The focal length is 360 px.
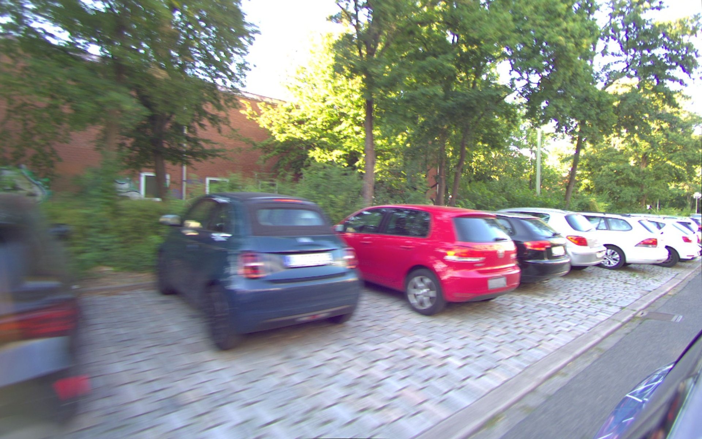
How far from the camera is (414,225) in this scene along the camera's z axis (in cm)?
534

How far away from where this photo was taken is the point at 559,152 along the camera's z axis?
64.5 meters

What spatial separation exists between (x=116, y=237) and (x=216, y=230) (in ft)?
12.8

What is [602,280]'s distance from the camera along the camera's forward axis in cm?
803

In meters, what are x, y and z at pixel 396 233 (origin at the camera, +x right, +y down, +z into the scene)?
(0.76, 0.26, 5.54)

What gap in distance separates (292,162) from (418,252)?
77.0 feet

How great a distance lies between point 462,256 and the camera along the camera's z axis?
15.7ft

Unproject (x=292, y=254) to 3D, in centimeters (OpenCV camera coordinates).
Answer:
(-53, 37, 358)

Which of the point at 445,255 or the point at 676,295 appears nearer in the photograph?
the point at 445,255

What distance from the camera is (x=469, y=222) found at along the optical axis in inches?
194

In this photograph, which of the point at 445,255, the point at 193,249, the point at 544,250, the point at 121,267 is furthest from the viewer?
the point at 544,250

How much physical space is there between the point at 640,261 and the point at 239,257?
10649 mm

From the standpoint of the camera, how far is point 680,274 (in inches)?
384

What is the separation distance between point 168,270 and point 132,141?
9.54m

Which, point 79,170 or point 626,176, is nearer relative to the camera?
point 79,170

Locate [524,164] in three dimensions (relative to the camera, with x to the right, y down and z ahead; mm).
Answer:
(20592, -5651, 41835)

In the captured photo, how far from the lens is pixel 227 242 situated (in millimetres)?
3628

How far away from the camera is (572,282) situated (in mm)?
7620

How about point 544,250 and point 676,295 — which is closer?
point 544,250

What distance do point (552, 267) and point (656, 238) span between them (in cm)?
522

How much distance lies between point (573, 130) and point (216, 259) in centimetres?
1245

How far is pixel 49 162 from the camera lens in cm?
1478

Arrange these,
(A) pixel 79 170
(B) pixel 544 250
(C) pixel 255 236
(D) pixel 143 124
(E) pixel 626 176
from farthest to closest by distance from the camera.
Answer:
(E) pixel 626 176
(A) pixel 79 170
(D) pixel 143 124
(B) pixel 544 250
(C) pixel 255 236
